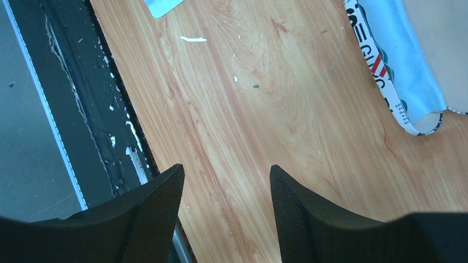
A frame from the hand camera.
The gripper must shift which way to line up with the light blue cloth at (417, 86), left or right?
Looks like right.
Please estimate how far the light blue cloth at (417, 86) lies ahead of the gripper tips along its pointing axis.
Approximately 95 mm.
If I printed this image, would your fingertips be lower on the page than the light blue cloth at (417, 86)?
Yes.
